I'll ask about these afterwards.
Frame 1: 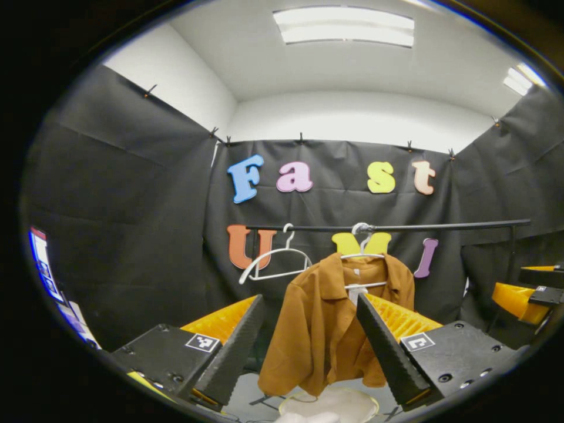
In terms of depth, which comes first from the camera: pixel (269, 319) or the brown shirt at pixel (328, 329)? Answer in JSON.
{"answer": "brown shirt at pixel (328, 329)"}
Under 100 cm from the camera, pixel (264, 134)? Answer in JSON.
{"answer": false}
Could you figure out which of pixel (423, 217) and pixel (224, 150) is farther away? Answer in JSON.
{"answer": "pixel (224, 150)"}
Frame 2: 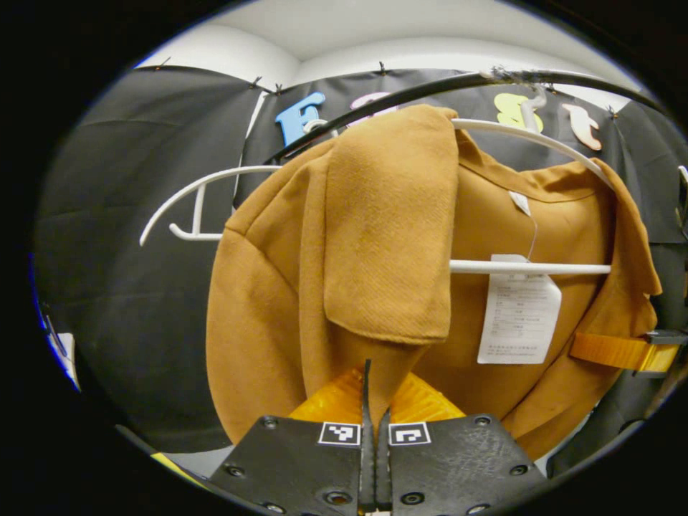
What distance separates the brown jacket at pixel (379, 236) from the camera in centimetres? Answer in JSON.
{"answer_cm": 7.7}
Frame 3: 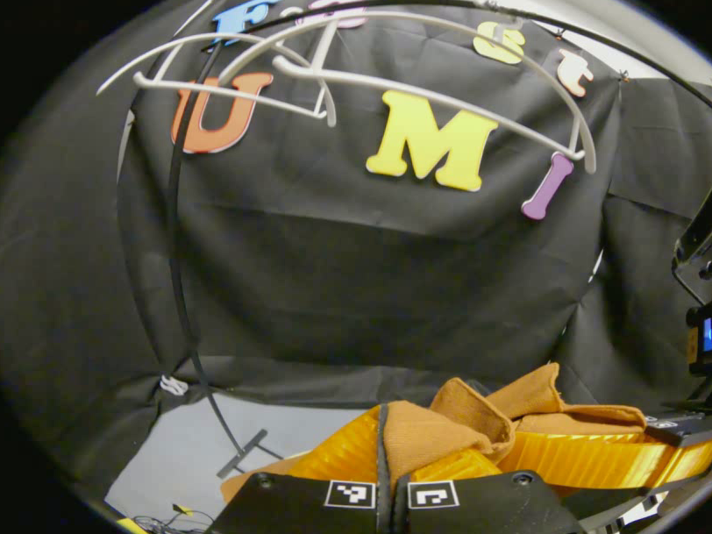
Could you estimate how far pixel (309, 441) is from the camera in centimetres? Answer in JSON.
{"answer_cm": 96.9}
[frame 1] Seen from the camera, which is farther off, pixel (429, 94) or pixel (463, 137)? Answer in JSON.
{"answer": "pixel (429, 94)"}
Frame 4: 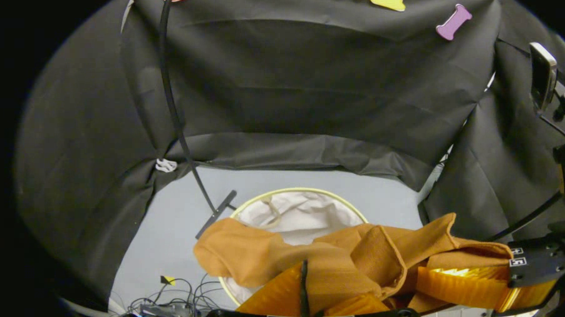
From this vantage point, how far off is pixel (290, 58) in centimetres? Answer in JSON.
{"answer_cm": 65.8}
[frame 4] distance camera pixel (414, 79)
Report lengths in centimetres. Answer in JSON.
{"answer_cm": 62.4}
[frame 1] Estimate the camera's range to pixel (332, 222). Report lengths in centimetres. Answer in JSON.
{"answer_cm": 100.1}
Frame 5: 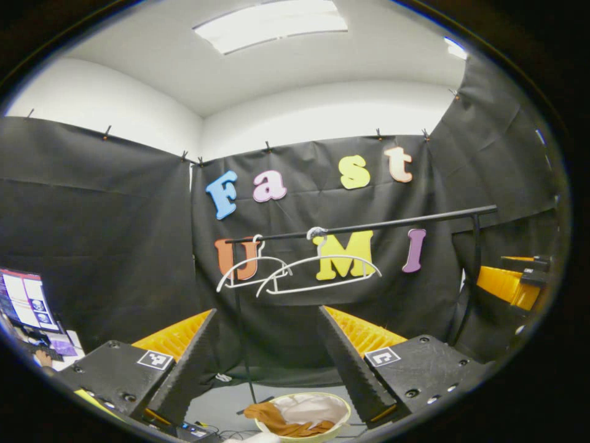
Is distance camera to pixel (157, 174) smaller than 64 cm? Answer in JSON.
{"answer": false}
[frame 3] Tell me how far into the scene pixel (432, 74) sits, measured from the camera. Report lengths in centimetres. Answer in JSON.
{"answer_cm": 57.1}
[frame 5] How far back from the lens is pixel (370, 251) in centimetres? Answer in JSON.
{"answer_cm": 97.5}
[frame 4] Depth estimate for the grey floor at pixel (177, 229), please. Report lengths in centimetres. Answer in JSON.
{"answer_cm": 96.9}
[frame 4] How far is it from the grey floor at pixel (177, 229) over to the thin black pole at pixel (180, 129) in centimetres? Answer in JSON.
{"answer_cm": 72.8}
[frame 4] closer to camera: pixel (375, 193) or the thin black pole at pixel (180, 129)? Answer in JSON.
{"answer": "thin black pole at pixel (180, 129)"}
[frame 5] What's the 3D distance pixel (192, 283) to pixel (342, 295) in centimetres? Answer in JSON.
{"answer_cm": 90.4}
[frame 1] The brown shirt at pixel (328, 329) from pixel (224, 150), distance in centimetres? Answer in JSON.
{"answer_cm": 135.0}
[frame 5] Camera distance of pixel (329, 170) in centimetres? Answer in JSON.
{"answer_cm": 112.5}
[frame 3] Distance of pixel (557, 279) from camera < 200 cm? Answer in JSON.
{"answer": true}
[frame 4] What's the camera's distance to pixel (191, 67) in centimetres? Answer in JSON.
{"answer_cm": 69.0}
